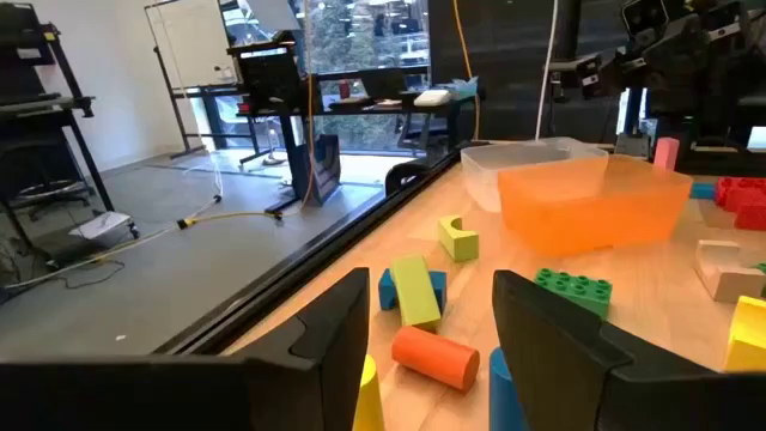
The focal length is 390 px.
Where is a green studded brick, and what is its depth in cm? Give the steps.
Location: (589, 292)
Edge pixels: (544, 268), (609, 302)
Size in pixels = sqrt((609 - 544)^2 + (302 - 268)^2) = 73 px
True size: about 6.3 cm
Depth = focal length * true size / size in pixels = 390 * 6.3 / 73 = 33.7 cm
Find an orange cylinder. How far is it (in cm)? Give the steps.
Location: (432, 354)
Edge pixels: (395, 339), (475, 373)
Size in pixels = sqrt((475 - 395)^2 + (373 - 339)^2) = 87 px
True size: about 6.3 cm
Depth = focal length * true size / size in pixels = 390 * 6.3 / 87 = 28.2 cm
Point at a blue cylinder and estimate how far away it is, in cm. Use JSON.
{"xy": [506, 413], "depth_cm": 22.1}
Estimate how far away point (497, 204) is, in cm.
54.0
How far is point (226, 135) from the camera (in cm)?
427.6
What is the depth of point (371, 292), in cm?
40.1
